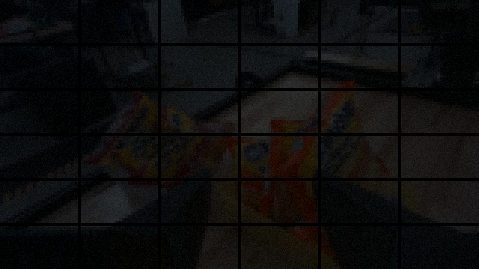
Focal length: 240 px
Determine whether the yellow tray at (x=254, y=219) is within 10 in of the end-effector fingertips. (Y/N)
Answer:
Y.
